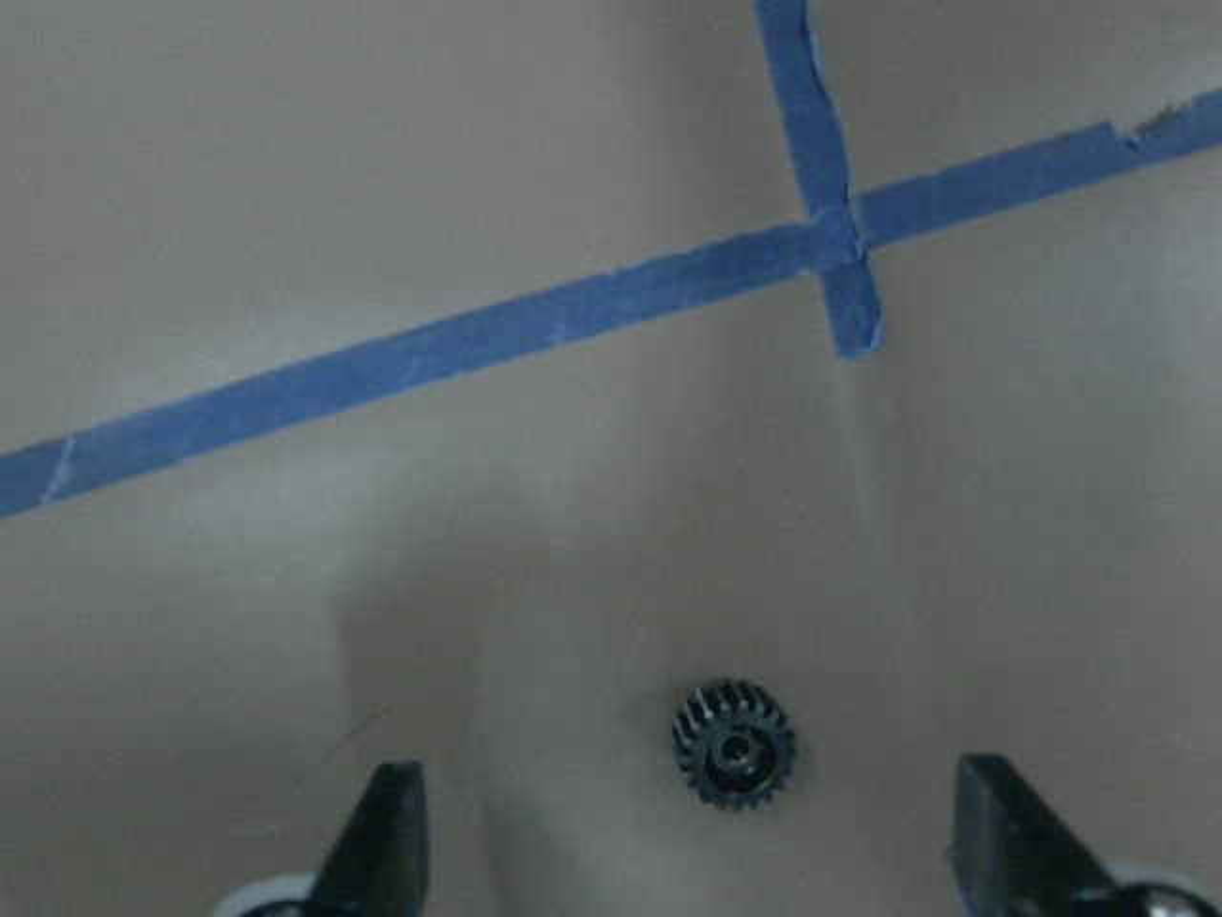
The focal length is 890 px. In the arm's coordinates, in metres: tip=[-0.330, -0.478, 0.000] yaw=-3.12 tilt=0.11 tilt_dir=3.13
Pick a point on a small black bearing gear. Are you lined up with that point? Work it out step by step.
Small black bearing gear: at (734, 746)
Spot straight below the gripper: (679, 766)
Error right in the picture ≈ 0.010 m
Error up in the picture ≈ 0.003 m
Picture right, in the arm's axes = (cos(yaw), sin(yaw)) = (cos(-3.12), sin(-3.12)) = (-1.000, -0.022)
Picture up, in the arm's axes = (-sin(yaw), cos(yaw)) = (0.022, -1.000)
Move = error right × picture right + error up × picture up = 0.010 × (-1.000, -0.022) + 0.003 × (0.022, -1.000) = (-0.010, -0.003) m
Goal = tip + move = (-0.330, -0.478) + (-0.010, -0.003) = (-0.340, -0.481) m
Distance to move = √((-0.010)² + (-0.003)²) = 0.010 m
Lined up (within 0.02 m)? 0.010 < 0.02, so yes
